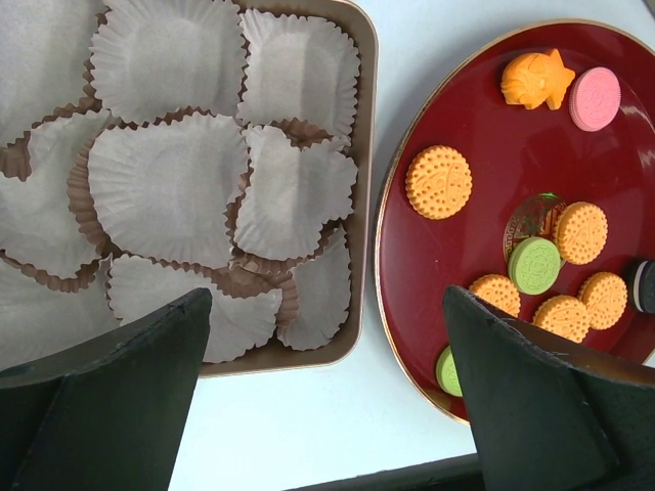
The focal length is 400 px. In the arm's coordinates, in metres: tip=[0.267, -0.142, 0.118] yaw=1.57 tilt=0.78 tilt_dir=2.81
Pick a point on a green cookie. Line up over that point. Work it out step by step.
Green cookie: at (535, 260)
Going straight down, the gripper lands at: (281, 257)
Offset right in the image ≈ 0.195 m
Offset up in the image ≈ -0.015 m
Image right, in the arm's axes = (cos(yaw), sin(yaw)) = (cos(1.57), sin(1.57)) = (0.001, 1.000)
Image up, in the arm's axes = (-sin(yaw), cos(yaw)) = (-1.000, 0.001)
Move = offset right · image right + offset up · image up = 0.195 · (0.001, 1.000) + (-0.015) · (-1.000, 0.001) = (0.015, 0.195) m
Goal = tip + move = (0.267, -0.142) + (0.015, 0.195) = (0.282, 0.053) m
Length of the move = √(0.015² + 0.195²) = 0.196 m
Already lined up (within 0.02 m)? 0.196 ≥ 0.02, so no
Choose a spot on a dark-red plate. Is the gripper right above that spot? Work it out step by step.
Dark-red plate: at (524, 153)
Going straight down, the gripper lands at: (281, 257)
Offset right in the image ≈ 0.184 m
Offset up in the image ≈ 0.064 m
Image right, in the arm's axes = (cos(yaw), sin(yaw)) = (cos(1.57), sin(1.57)) = (0.001, 1.000)
Image up, in the arm's axes = (-sin(yaw), cos(yaw)) = (-1.000, 0.001)
Move = offset right · image right + offset up · image up = 0.184 · (0.001, 1.000) + 0.064 · (-1.000, 0.001) = (-0.064, 0.184) m
Goal = tip + move = (0.267, -0.142) + (-0.064, 0.184) = (0.203, 0.042) m
Length of the move = √((-0.064)² + 0.184²) = 0.195 m
Lined up (within 0.02 m)? 0.195 ≥ 0.02, so no
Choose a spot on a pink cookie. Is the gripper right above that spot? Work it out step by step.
Pink cookie: at (597, 89)
Going straight down, the gripper lands at: (281, 257)
Offset right in the image ≈ 0.240 m
Offset up in the image ≈ 0.112 m
Image right, in the arm's axes = (cos(yaw), sin(yaw)) = (cos(1.57), sin(1.57)) = (0.001, 1.000)
Image up, in the arm's axes = (-sin(yaw), cos(yaw)) = (-1.000, 0.001)
Move = offset right · image right + offset up · image up = 0.240 · (0.001, 1.000) + 0.112 · (-1.000, 0.001) = (-0.112, 0.240) m
Goal = tip + move = (0.267, -0.142) + (-0.112, 0.240) = (0.155, 0.098) m
Length of the move = √((-0.112)² + 0.240²) = 0.265 m
Lined up (within 0.02 m)? 0.265 ≥ 0.02, so no
